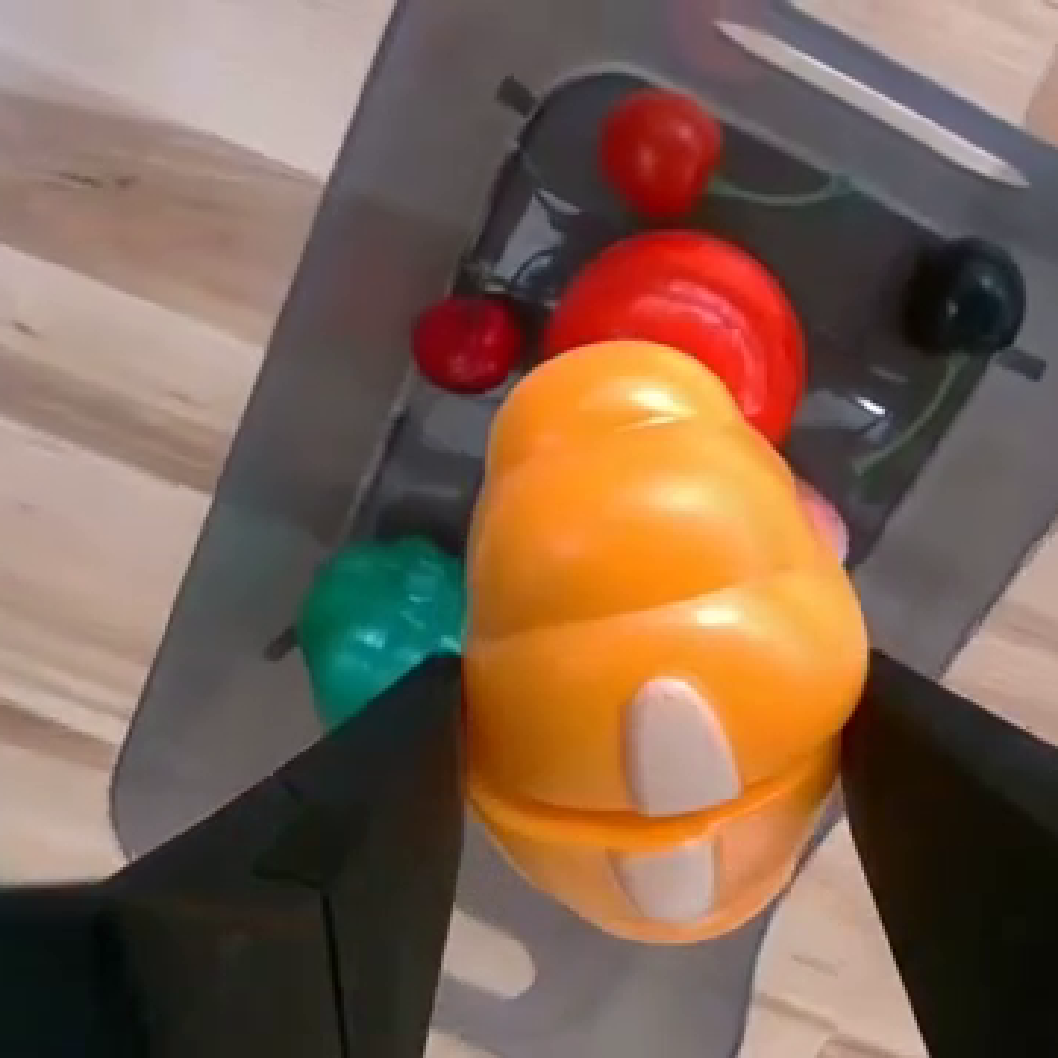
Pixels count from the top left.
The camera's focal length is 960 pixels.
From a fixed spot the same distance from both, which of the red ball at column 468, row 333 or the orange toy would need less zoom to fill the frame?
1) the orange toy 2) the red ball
1
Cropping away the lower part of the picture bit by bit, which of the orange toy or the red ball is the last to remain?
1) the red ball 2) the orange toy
1
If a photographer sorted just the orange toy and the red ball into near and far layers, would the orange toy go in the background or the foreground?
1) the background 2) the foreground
2
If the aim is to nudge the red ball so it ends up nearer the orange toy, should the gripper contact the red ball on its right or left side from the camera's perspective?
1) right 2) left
2
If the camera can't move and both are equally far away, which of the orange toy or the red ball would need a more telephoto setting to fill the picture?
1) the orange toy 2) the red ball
2
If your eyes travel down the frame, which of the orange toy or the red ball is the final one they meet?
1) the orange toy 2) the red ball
1
